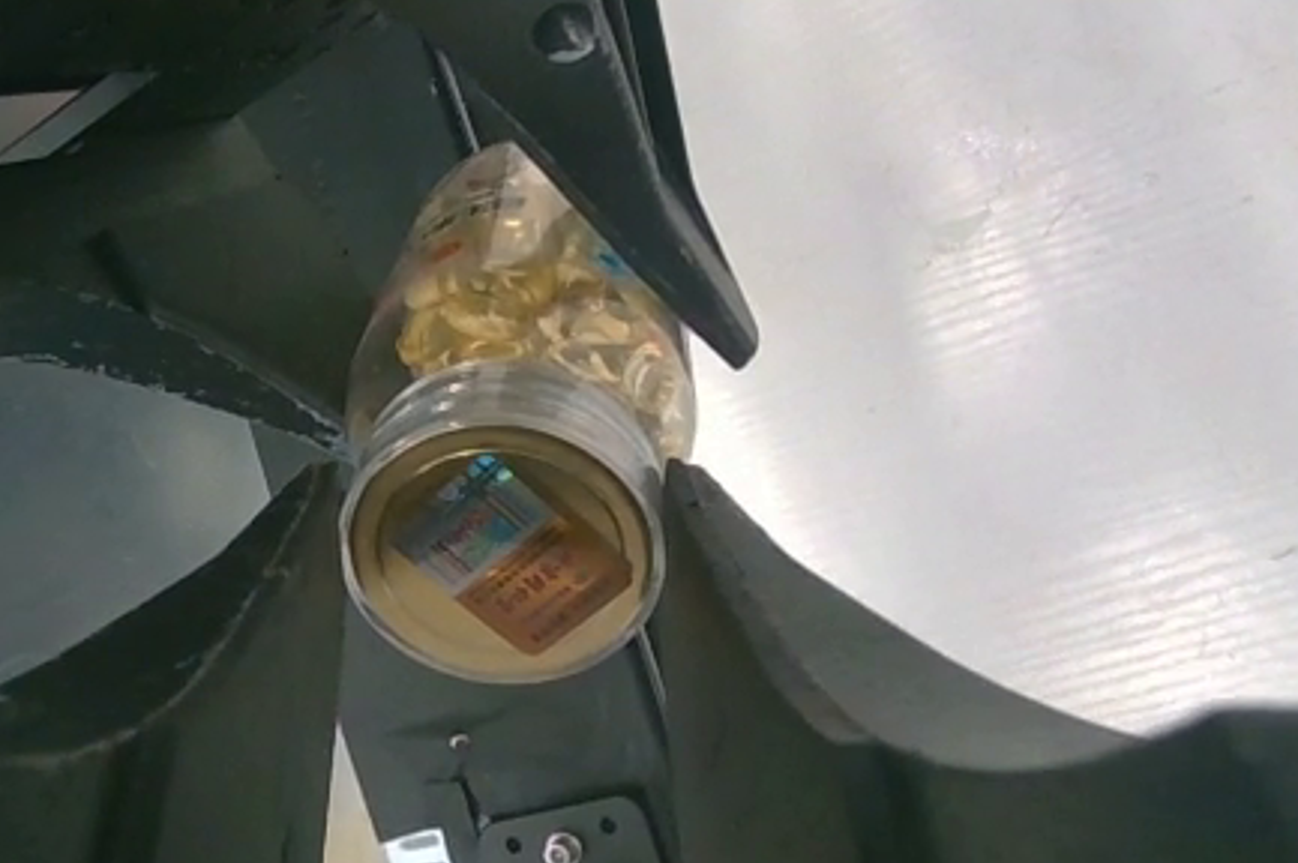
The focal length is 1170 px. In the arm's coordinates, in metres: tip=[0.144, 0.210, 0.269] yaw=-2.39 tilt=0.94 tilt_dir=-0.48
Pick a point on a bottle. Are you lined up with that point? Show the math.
Bottle: at (520, 385)
Going straight down, the gripper lands at: (508, 491)
Gap right in the picture ≈ 0.004 m
Gap up in the picture ≈ 0.014 m
Picture right, in the arm's axes = (cos(yaw), sin(yaw)) = (cos(-2.39), sin(-2.39)) = (-0.731, -0.683)
Picture up, in the arm's axes = (-sin(yaw), cos(yaw)) = (0.683, -0.731)
Move = gap right × picture right + gap up × picture up = 0.004 × (-0.731, -0.683) + 0.014 × (0.683, -0.731) = (0.007, -0.013) m
Target = tip + move = (0.144, 0.210) + (0.007, -0.013) = (0.151, 0.197) m
Length of the move = √(0.007² + (-0.013)²) = 0.015 m
Lined up (within 0.02 m)? 0.015 < 0.02, so yes
